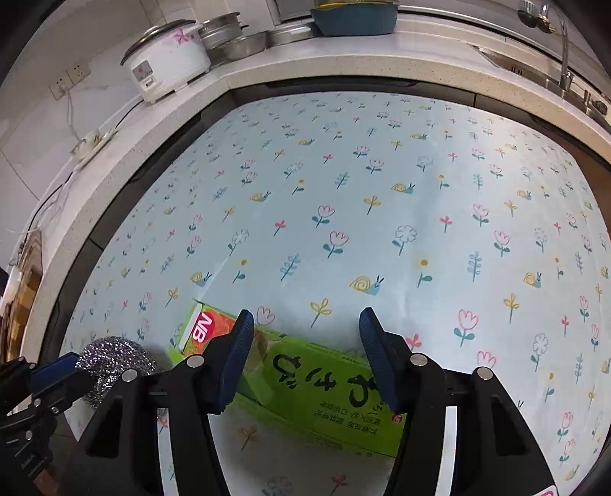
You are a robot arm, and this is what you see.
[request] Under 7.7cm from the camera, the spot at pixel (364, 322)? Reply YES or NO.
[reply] NO
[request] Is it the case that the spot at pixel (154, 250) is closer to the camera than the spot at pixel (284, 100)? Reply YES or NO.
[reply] YES
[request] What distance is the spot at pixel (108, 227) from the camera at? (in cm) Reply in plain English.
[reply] Its depth is about 28.6cm.
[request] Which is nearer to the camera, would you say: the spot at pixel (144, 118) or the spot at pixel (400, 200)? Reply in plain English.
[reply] The spot at pixel (400, 200), by the look of it.
